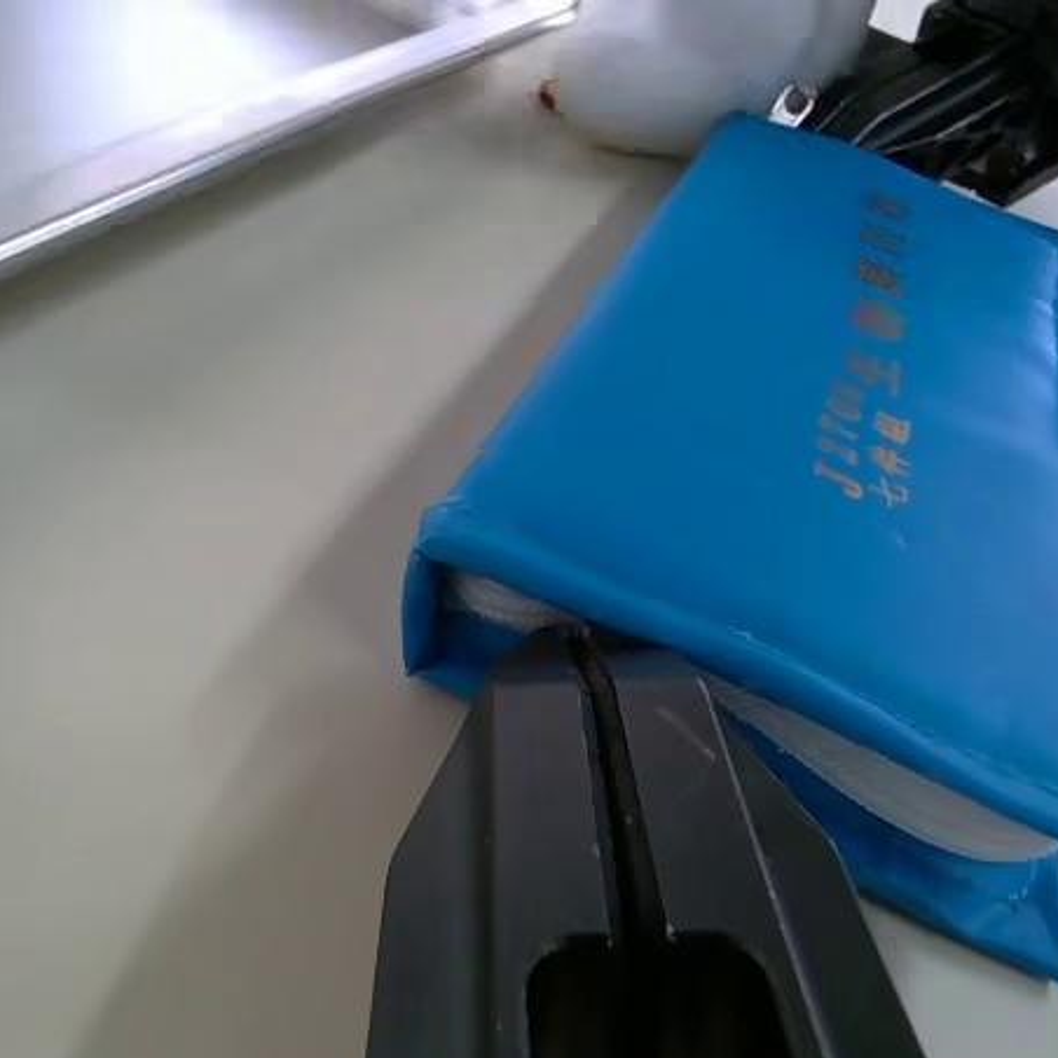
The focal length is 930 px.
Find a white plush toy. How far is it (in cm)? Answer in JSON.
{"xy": [654, 71], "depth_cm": 20.2}
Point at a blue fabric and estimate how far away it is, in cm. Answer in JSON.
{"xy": [804, 462], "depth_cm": 11.5}
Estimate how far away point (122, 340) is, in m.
0.140
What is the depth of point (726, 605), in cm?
9.3
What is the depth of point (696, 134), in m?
0.212
